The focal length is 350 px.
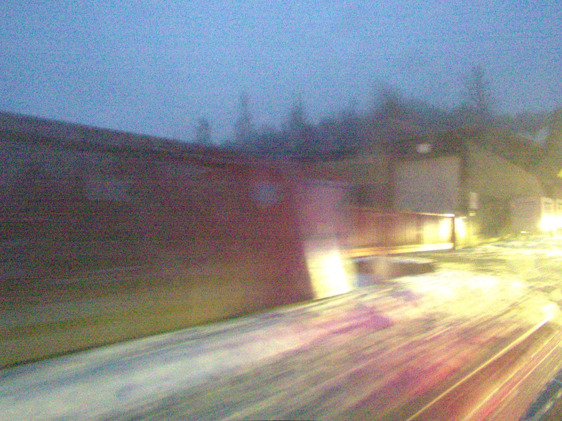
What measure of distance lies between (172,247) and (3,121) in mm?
1789

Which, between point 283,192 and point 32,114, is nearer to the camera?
point 32,114

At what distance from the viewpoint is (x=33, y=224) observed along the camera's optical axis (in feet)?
9.72

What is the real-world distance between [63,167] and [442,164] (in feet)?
61.1

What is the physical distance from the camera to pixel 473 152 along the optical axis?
56.6 feet

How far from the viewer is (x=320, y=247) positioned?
16.7 ft

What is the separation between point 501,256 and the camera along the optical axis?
1225 cm

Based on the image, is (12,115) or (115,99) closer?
(12,115)

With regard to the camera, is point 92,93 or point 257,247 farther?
point 257,247

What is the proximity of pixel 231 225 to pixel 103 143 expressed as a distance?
161cm

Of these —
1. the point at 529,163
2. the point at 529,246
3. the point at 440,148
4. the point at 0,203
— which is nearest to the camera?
the point at 0,203

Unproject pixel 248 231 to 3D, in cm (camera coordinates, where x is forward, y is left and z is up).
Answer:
(435, 41, -26)

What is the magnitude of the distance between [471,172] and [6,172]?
18.4 metres

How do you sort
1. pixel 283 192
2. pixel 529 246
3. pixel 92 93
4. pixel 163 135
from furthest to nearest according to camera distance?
pixel 529 246 > pixel 283 192 > pixel 163 135 > pixel 92 93

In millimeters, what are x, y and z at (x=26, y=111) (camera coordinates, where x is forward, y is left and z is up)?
(2940, 2148, 803)

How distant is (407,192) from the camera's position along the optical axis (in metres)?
19.7

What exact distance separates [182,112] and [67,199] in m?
1.38

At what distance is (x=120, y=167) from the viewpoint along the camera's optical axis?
3427 millimetres

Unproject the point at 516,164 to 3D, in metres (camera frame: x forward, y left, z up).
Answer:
(22.82, -15.44, 2.94)

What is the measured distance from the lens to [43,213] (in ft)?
9.87

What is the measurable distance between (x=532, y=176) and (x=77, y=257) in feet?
101

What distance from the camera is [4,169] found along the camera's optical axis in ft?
9.33

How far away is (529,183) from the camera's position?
2540 cm
